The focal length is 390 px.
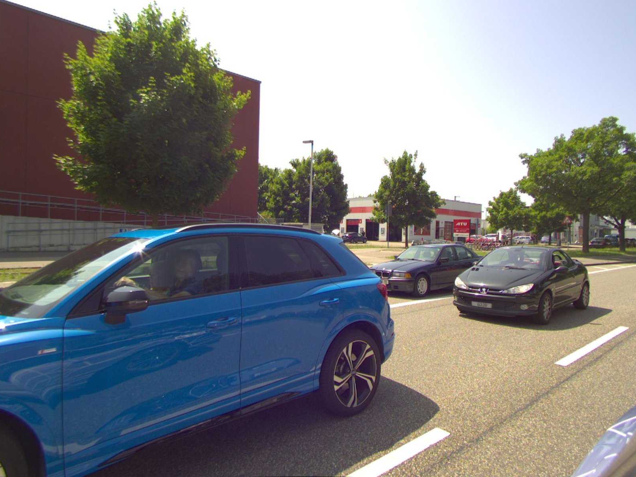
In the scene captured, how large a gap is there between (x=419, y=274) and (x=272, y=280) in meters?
7.01

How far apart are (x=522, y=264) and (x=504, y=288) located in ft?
7.75

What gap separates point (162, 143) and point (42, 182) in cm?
1145

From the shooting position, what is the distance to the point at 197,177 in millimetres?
12611

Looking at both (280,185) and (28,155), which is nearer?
(28,155)

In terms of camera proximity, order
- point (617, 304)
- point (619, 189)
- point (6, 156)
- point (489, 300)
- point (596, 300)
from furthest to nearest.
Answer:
point (619, 189) → point (6, 156) → point (596, 300) → point (617, 304) → point (489, 300)

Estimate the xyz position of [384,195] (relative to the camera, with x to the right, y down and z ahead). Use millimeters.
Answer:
(5846, -3687, 35136)

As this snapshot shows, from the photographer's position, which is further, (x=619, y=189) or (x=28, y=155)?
(x=619, y=189)

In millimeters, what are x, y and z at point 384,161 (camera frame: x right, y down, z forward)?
(5920, -6613, 35311)

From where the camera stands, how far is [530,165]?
3237cm

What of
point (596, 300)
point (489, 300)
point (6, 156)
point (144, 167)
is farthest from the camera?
point (6, 156)

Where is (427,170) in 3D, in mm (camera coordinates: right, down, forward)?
(9624, -5773, 35033)

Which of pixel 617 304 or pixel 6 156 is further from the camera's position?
pixel 6 156

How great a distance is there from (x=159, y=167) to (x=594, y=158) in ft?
101

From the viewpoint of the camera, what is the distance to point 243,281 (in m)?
4.03

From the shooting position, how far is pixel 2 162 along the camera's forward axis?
760 inches

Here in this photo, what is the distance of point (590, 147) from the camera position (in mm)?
31084

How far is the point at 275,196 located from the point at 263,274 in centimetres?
3406

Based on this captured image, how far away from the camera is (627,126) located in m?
31.5

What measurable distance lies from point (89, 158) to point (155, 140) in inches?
88.0

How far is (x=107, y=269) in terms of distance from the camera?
2.25 meters

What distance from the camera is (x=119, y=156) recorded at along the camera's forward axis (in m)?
11.3

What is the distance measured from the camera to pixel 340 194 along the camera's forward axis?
37.1m
